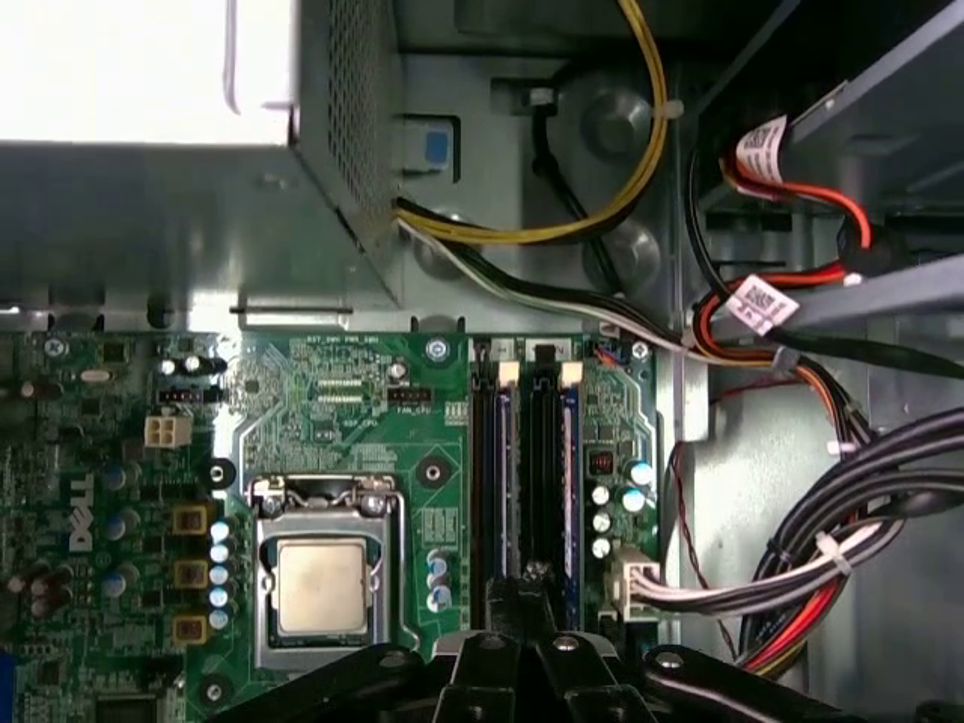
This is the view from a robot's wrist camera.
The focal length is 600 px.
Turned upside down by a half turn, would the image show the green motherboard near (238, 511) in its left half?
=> no
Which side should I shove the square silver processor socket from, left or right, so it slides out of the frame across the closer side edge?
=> right
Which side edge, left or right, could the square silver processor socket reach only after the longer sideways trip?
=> right
